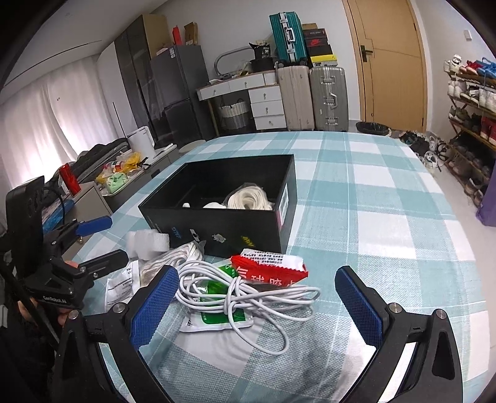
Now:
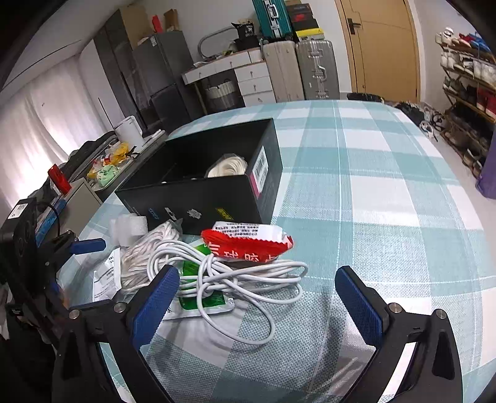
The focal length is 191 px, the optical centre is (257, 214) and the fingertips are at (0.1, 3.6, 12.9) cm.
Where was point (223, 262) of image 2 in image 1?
[249, 284]
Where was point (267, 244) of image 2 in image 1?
[291, 272]
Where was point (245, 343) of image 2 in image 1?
[262, 353]
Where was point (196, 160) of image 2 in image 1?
[215, 184]
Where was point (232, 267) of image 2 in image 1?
[258, 289]
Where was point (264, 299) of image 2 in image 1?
[284, 316]
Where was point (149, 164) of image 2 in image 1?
[170, 184]
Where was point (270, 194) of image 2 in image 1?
[287, 225]
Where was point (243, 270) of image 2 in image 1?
[268, 293]
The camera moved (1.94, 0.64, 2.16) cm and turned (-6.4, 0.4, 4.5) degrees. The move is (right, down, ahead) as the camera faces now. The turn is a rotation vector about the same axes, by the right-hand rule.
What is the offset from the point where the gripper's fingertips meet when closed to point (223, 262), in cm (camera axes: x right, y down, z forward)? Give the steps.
Same point in image 1: (249, 284)
Lens distortion: small
Without the rotation = (249, 284) rotated by (6.4, -0.4, -4.5) degrees = (252, 261)
Parallax in x = 252 - 223 = 29 px
Pixels from centre = 252 - 257 = -5 px
Depth = (focal length · move right - pixels from centre · move ahead) / parallax = (191 · 1.94 - (-5) · 2.16) / 29 = (370.54 - (-10.8)) / 29 = 381.34 / 29 = 13.1 cm
Right of the camera = (x - centre x) · depth / focal length = (223 - 257) · 13.1 / 191 = -2.3 cm
Down from the camera = (y - centre y) · depth / focal length = (262 - 214) · 13.1 / 191 = 3.3 cm
From the fingertips = (right, down, depth) - fingertips = (-2.3, 3.3, 13.1) - (0.1, 3.6, 12.9) = (-2.4, -0.3, 0.2) cm
Would the fingertips close on that exact spot? maybe
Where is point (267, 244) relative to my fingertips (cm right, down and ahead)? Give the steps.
Same point in image 1: (291, 272)
Lens distortion: small
Without the rotation = (291, 272) rotated by (6.4, -0.4, -4.5) degrees = (292, 247)
Parallax in x = 292 - 267 = 25 px
Pixels from centre = 292 - 257 = 35 px
Depth = (focal length · move right - pixels from centre · move ahead) / parallax = (191 · 1.94 - 35 · 2.16) / 25 = (370.54 - 75.6) / 25 = 294.94 / 25 = 11.8 cm
Right of the camera = (x - centre x) · depth / focal length = (267 - 257) · 11.8 / 191 = 0.6 cm
Down from the camera = (y - centre y) · depth / focal length = (244 - 214) · 11.8 / 191 = 1.9 cm
From the fingertips = (right, down, depth) - fingertips = (0.6, 1.9, 11.8) - (0.1, 3.6, 12.9) = (0.5, -1.7, -1.1) cm
Would the fingertips close on that exact spot? no
